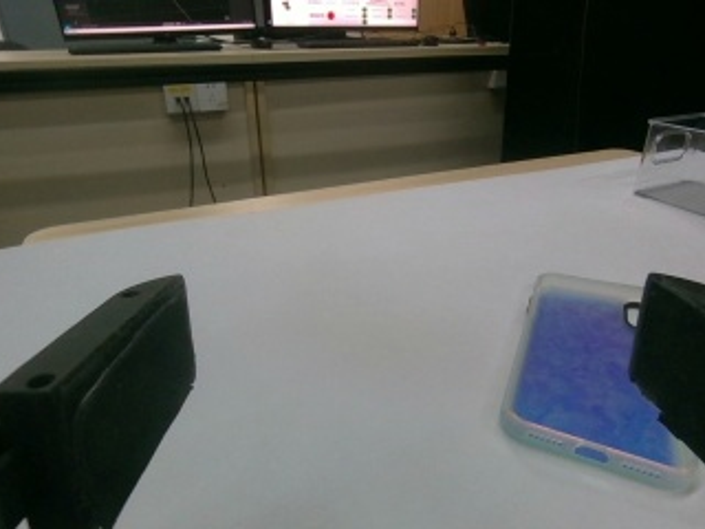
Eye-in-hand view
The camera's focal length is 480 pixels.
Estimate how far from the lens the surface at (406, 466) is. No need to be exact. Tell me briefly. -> In this image, the depth of the surface at (406, 466) is roughly 19 cm.
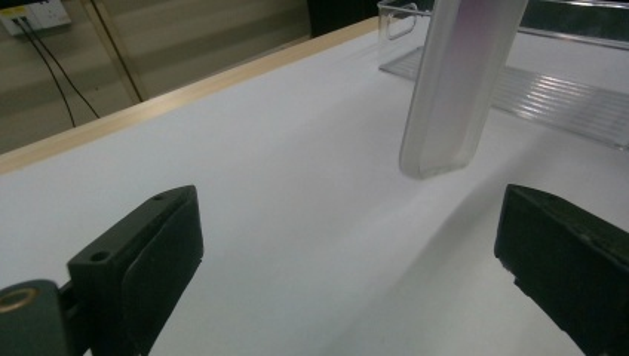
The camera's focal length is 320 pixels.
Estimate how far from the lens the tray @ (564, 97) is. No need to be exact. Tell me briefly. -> In this image, the depth of the tray @ (564, 97) is roughly 31 cm.
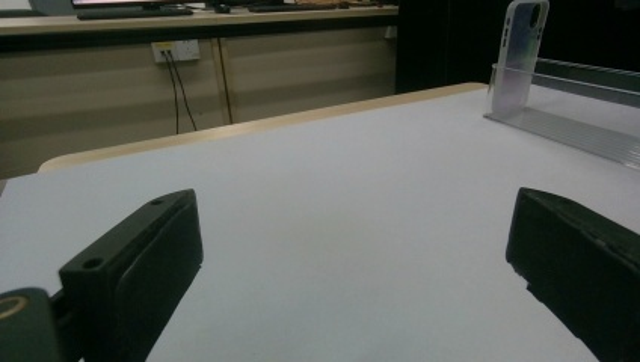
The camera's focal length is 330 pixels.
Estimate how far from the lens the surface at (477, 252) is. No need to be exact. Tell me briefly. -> In this image, the depth of the surface at (477, 252) is roughly 23 cm.
